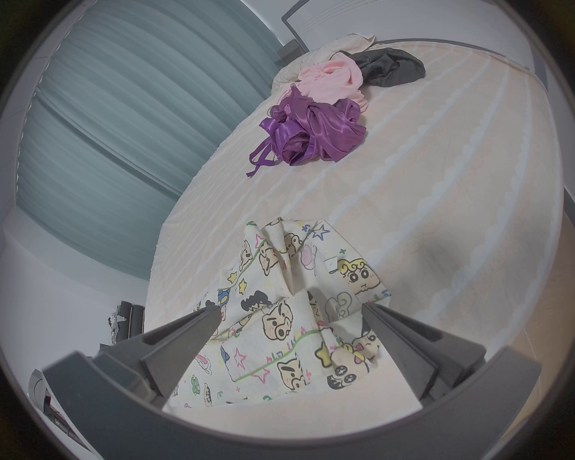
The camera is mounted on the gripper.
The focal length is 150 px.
Between point (390,198) and point (346,138), the more distant from the lens is point (346,138).
The nearer to the camera, of point (338,304) and point (395,271), is point (395,271).
The depth of point (217,233) is 15.1 inches.
